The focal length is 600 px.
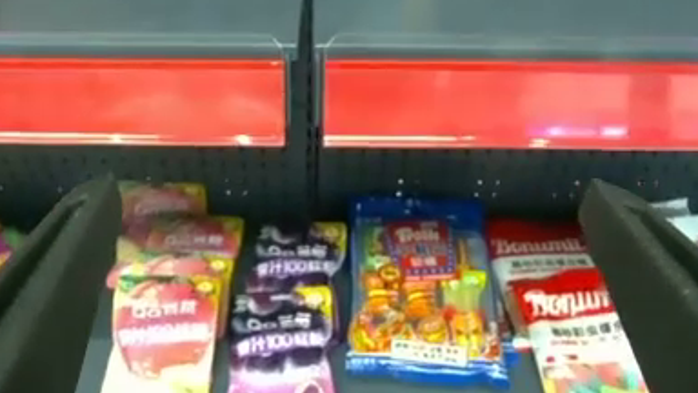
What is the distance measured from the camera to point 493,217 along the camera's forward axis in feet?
2.514

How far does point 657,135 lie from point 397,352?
0.362 meters

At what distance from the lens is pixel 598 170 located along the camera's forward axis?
2.420 ft

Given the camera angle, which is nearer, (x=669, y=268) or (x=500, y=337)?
(x=669, y=268)

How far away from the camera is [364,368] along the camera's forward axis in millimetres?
583

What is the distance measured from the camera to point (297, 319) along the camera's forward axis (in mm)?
621

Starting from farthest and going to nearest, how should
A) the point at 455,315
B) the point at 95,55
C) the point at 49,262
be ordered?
the point at 455,315 → the point at 95,55 → the point at 49,262

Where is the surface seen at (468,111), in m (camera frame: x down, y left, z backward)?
(-0.038, -0.054, -0.282)

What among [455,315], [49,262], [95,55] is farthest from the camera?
[455,315]

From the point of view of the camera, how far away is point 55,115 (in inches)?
10.89

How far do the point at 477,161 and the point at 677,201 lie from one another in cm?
26.0

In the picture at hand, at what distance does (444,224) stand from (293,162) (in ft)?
0.625

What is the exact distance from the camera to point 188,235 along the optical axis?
69.5 cm

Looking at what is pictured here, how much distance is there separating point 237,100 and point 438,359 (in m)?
0.394

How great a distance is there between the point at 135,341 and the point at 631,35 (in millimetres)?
504

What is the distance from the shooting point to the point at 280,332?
0.609 meters

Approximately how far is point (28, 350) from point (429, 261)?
602 millimetres

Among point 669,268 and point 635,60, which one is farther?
point 635,60

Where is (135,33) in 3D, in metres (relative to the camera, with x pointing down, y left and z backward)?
(-0.076, 0.101, -0.279)

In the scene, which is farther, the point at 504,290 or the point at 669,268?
the point at 504,290

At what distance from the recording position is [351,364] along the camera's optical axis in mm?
581

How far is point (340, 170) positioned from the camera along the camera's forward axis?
2.321 feet

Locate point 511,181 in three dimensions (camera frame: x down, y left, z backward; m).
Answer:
(-0.016, -0.195, -0.737)
